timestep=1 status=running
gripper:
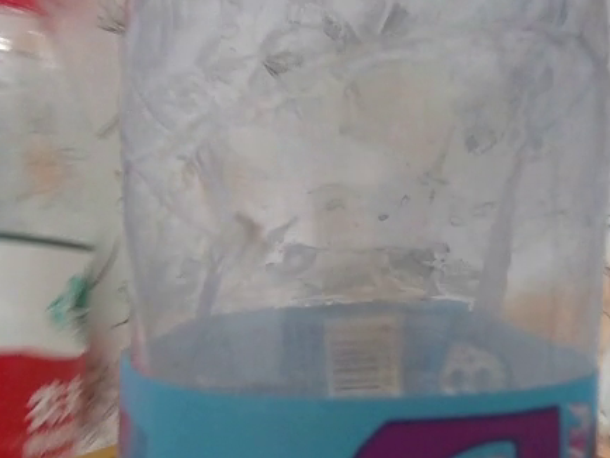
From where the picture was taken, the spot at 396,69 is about 0.16 metres away.
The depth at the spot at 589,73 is 0.15 metres.
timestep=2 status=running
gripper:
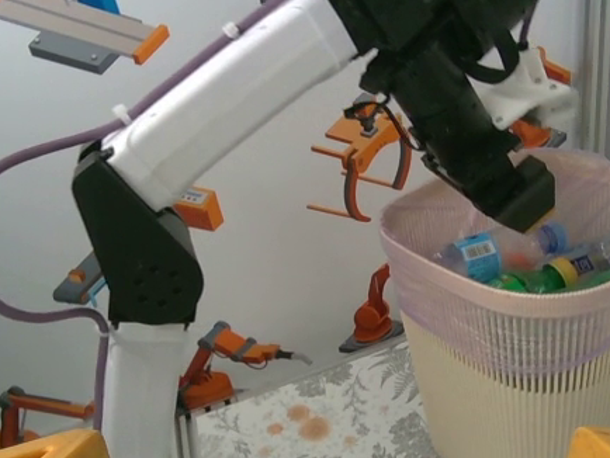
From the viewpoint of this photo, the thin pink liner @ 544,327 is 0.39 metres away.
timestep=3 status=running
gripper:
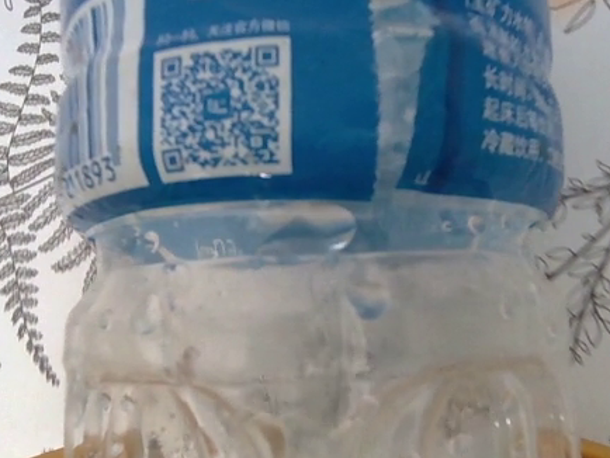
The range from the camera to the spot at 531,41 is 0.07 metres.
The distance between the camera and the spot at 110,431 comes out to 0.06 metres.
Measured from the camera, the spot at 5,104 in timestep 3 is 0.14 metres away.
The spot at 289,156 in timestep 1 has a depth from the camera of 0.16 metres.
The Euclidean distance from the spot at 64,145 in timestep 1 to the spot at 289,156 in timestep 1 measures 0.07 metres.
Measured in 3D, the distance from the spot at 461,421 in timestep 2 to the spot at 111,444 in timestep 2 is 0.32 metres.
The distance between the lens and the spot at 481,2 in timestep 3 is 0.06 metres.
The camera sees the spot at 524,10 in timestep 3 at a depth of 0.07 metres.
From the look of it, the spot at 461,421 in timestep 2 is 0.53 metres from the camera.
